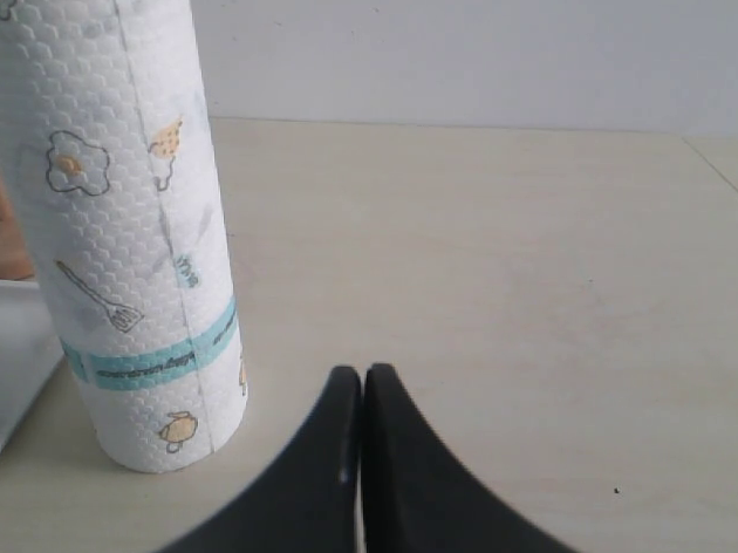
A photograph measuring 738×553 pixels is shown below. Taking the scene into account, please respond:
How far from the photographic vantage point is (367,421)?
0.095m

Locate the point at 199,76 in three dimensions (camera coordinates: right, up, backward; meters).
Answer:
(-0.066, 0.078, -0.224)

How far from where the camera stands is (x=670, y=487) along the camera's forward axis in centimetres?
29.9

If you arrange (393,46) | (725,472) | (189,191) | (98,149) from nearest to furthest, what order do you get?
(98,149) → (189,191) → (725,472) → (393,46)

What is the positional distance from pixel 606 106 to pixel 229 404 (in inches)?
21.41

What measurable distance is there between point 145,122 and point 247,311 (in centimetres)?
21.2

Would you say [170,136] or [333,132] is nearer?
[170,136]

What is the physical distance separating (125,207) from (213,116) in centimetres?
49.1

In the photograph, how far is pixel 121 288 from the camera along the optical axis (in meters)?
0.232

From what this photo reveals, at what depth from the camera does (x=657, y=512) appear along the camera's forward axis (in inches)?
11.34

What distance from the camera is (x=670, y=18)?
58.2 cm

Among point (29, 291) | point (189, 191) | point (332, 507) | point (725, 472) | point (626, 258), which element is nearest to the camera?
point (332, 507)

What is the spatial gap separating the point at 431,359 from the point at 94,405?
0.191 meters

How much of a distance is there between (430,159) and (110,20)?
0.443 meters

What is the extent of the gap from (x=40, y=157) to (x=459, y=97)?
1.704 ft

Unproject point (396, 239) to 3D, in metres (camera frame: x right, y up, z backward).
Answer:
(0.023, 0.031, -0.475)

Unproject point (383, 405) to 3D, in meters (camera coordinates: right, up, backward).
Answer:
(0.002, -0.022, -0.098)

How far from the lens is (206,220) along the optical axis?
0.804 feet

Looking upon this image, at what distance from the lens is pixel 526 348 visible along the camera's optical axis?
376 mm

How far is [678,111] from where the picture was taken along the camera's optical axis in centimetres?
64.6

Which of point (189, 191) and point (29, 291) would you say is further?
point (29, 291)

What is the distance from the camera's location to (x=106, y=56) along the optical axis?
0.184 metres

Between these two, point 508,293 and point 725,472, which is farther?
point 508,293
